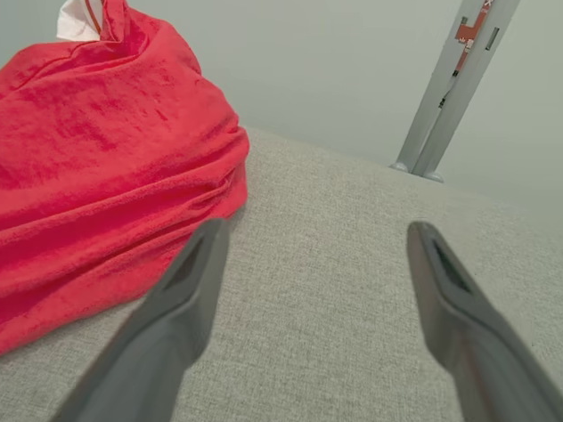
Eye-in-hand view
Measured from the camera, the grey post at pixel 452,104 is 0.712 m away.
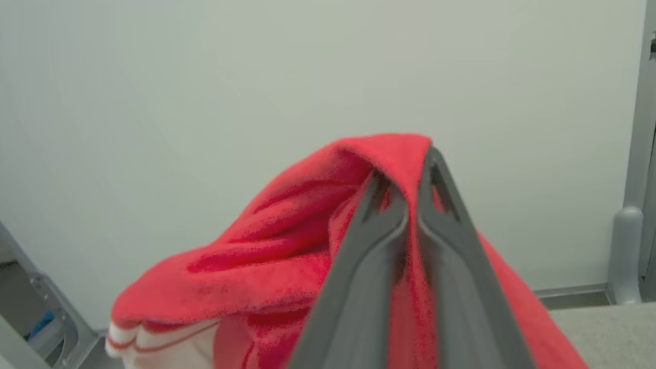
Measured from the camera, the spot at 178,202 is 0.662 m away.
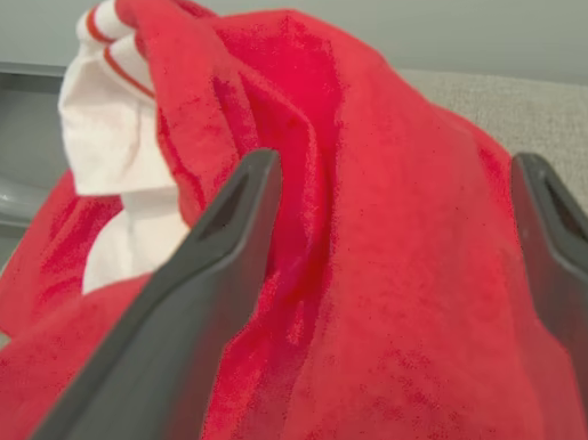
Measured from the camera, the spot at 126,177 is 0.149 m away.
